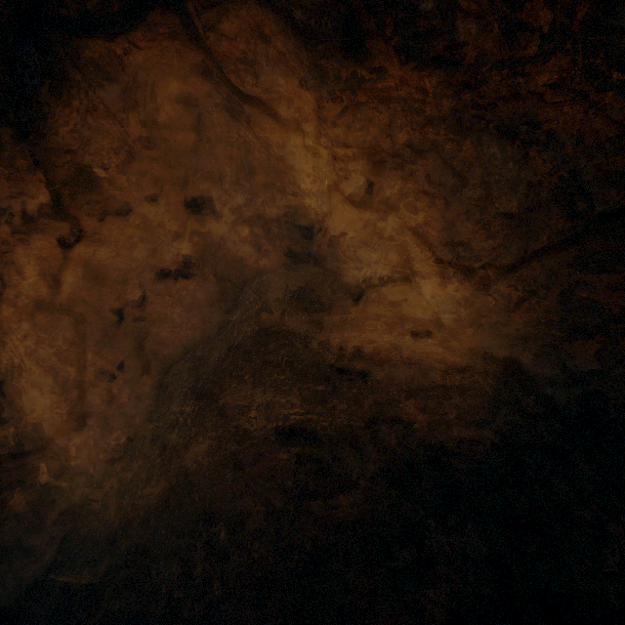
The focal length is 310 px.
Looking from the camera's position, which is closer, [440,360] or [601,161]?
[601,161]

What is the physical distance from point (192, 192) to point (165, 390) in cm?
278

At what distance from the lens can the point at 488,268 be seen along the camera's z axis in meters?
2.89

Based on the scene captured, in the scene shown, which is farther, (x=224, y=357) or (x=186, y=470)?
(x=224, y=357)

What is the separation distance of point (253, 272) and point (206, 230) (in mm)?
1016

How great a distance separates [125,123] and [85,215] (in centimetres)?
106

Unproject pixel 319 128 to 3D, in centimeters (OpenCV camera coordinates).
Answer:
(8, -190, 323)

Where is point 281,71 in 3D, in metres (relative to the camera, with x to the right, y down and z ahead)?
(-0.29, -2.30, 2.98)

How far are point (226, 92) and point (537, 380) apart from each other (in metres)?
4.24

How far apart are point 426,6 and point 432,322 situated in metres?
2.61

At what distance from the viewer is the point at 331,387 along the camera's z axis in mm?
3262

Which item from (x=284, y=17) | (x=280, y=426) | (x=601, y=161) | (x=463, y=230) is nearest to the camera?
(x=601, y=161)

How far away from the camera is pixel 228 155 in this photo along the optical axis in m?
4.30

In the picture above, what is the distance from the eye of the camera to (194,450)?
3340mm

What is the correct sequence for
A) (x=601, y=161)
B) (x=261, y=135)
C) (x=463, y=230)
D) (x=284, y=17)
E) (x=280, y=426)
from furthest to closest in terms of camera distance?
(x=261, y=135), (x=280, y=426), (x=463, y=230), (x=284, y=17), (x=601, y=161)

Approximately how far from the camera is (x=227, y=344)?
4.37 meters

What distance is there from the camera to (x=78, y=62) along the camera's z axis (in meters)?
2.75

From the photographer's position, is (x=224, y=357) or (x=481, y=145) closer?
(x=481, y=145)

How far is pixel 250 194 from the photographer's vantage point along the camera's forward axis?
15.5 ft

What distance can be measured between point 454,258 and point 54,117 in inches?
162

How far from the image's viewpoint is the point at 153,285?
4.25 metres

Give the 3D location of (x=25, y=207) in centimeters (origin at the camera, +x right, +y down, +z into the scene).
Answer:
(-276, -101, 300)

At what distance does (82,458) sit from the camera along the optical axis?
141 inches
